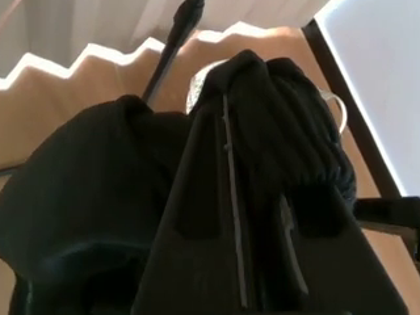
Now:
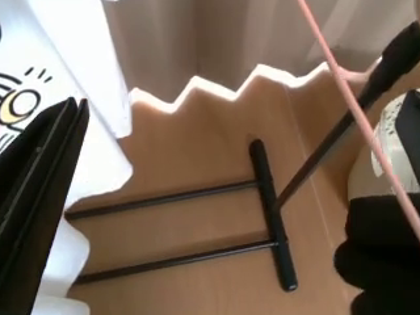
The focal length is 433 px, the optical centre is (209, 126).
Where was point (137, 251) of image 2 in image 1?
out of view
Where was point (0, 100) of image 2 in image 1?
out of view
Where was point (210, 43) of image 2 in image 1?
[40, 21]
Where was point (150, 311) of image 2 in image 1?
out of view
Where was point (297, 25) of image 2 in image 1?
[122, 6]
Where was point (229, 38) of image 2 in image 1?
[58, 16]
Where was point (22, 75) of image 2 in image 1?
out of view
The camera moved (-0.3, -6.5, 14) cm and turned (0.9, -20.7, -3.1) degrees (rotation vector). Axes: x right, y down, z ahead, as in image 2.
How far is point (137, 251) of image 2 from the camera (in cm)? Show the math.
Match in image 1: out of view, so can't triangulate
Estimated depth: about 109.4 cm
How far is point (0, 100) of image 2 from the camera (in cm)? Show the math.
Match in image 1: out of view, so can't triangulate
Estimated depth: about 42.4 cm
